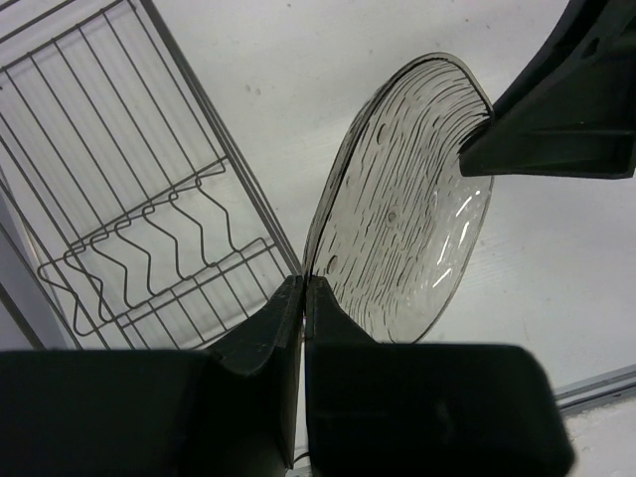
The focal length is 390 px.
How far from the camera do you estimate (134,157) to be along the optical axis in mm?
439

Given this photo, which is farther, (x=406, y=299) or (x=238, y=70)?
(x=238, y=70)

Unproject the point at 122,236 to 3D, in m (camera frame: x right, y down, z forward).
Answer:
(-0.230, -0.009, 0.449)

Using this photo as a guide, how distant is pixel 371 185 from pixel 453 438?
0.15 metres

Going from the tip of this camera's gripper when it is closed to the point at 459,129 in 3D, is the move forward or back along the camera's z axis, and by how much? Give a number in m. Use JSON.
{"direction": "forward", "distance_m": 0.055}

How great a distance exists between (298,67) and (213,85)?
0.10 meters

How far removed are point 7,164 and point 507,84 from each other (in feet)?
1.88

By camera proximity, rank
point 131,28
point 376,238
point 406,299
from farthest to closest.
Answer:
point 131,28 > point 406,299 > point 376,238

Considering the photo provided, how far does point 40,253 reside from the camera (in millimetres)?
453

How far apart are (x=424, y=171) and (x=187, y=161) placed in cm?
32.1

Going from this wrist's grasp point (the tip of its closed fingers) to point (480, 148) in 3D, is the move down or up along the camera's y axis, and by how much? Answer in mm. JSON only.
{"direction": "up", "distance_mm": 69}

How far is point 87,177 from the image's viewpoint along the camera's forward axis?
0.44m

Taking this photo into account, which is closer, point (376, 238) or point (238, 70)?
point (376, 238)

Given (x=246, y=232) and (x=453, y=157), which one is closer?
(x=453, y=157)

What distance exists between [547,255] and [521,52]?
236 mm

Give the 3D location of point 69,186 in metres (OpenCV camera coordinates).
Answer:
(-0.289, -0.066, 0.441)

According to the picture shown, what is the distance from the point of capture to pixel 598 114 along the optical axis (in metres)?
0.19

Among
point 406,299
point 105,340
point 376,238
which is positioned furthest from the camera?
point 105,340

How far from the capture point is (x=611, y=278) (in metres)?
0.46

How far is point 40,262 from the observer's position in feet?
1.49

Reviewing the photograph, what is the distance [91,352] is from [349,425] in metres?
0.02

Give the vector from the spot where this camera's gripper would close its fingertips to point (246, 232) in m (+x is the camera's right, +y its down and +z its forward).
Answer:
(-0.080, -0.030, 0.302)

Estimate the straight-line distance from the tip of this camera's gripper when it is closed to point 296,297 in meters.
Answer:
0.03

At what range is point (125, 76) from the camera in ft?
1.40

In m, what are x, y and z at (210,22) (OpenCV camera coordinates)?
(-0.122, -0.244, 0.423)

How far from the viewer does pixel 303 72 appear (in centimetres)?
43.2

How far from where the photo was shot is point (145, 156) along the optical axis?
0.44 m
